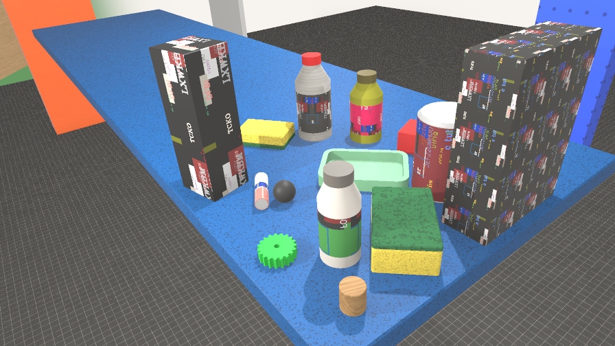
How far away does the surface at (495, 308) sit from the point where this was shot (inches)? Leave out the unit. 55.9
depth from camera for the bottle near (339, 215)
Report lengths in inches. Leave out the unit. 15.8
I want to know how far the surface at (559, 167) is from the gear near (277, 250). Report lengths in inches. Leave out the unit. 13.9
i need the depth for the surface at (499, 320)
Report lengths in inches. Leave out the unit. 54.2
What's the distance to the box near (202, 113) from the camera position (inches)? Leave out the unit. 19.5
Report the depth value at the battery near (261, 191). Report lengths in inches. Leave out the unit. 21.2
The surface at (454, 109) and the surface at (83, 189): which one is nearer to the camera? surface at (454, 109)
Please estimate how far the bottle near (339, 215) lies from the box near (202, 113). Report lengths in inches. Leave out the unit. 8.4
